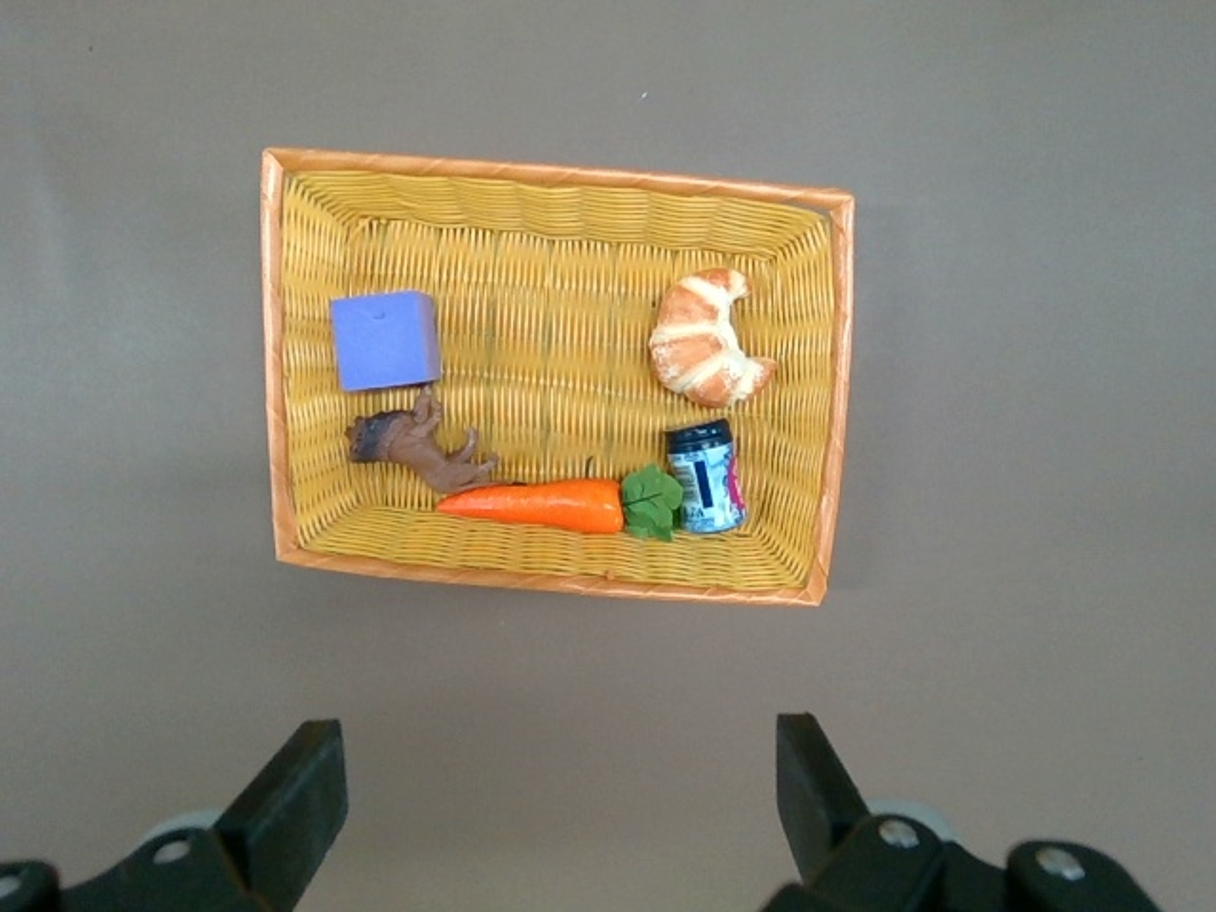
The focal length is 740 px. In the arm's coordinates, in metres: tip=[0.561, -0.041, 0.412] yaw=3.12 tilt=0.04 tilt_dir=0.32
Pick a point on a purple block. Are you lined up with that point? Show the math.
Purple block: at (386, 342)
Where the gripper would land: (613, 467)
Error right in the image ≈ -0.150 m
Error up in the image ≈ 0.096 m
Image right, in the arm's axes = (cos(yaw), sin(yaw)) = (cos(3.12), sin(3.12)) = (-1.000, 0.022)
Image up, in the arm's axes = (-sin(yaw), cos(yaw)) = (-0.022, -1.000)
Move = error right × image right + error up × image up = -0.150 × (-1.000, 0.022) + 0.096 × (-0.022, -1.000) = (0.148, -0.099) m
Goal = tip + move = (0.561, -0.041) + (0.148, -0.099) = (0.709, -0.140) m
Length of the move = √(0.148² + (-0.099)²) = 0.178 m
Lined up (within 0.02 m)? 0.178 ≥ 0.02, so no
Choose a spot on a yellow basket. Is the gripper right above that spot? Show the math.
Yellow basket: at (546, 265)
Where the gripper would land: (613, 467)
Error right in the image ≈ -0.048 m
Error up in the image ≈ 0.153 m
Image right, in the arm's axes = (cos(yaw), sin(yaw)) = (cos(3.12), sin(3.12)) = (-1.000, 0.022)
Image up, in the arm's axes = (-sin(yaw), cos(yaw)) = (-0.022, -1.000)
Move = error right × image right + error up × image up = -0.048 × (-1.000, 0.022) + 0.153 × (-0.022, -1.000) = (0.045, -0.154) m
Goal = tip + move = (0.561, -0.041) + (0.045, -0.154) = (0.606, -0.195) m
Length of the move = √(0.045² + (-0.154)²) = 0.160 m
Lined up (within 0.02 m)? 0.160 ≥ 0.02, so no
